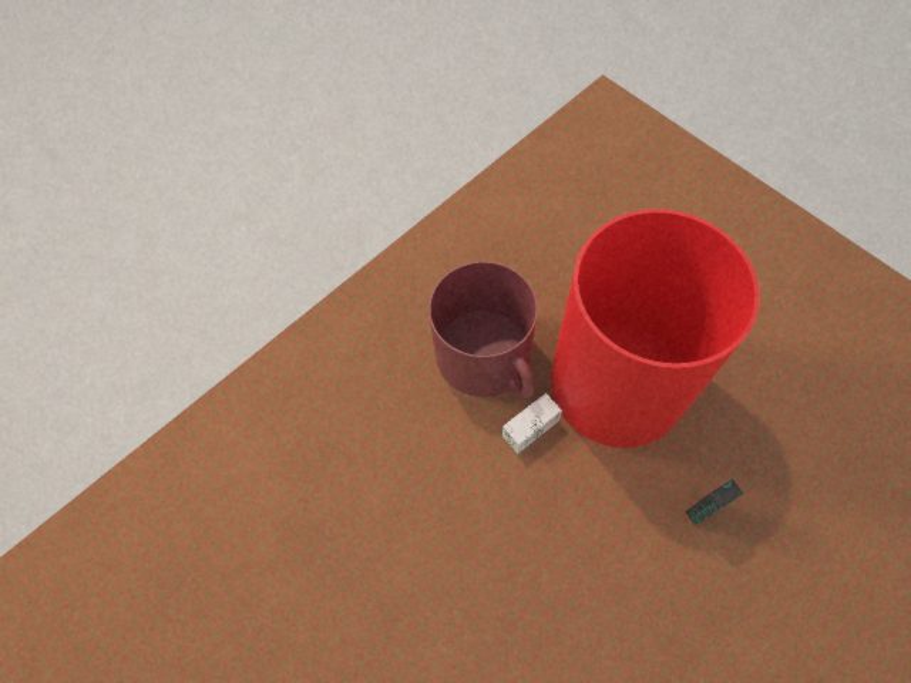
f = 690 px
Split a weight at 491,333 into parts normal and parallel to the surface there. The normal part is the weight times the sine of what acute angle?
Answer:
90°
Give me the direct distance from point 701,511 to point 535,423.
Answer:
16.2 cm
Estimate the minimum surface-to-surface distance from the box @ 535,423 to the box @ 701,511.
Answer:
14.1 cm
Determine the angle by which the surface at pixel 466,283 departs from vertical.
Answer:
0°
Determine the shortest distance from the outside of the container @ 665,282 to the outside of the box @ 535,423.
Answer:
0.6 cm
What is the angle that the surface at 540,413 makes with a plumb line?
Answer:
90°
